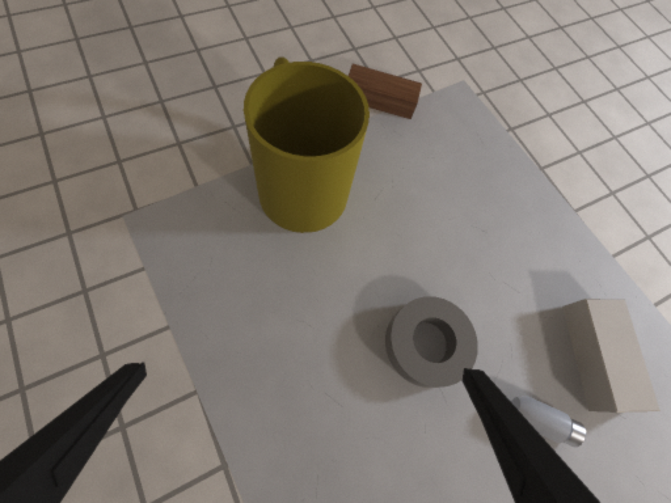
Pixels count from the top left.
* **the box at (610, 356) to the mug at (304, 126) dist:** 11.1 inches
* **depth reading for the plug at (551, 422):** 9.8 inches
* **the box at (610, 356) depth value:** 10.4 inches
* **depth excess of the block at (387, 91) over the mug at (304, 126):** 2.0 inches
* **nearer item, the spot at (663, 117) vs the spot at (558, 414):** The spot at (558, 414)
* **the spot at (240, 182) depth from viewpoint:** 12.4 inches
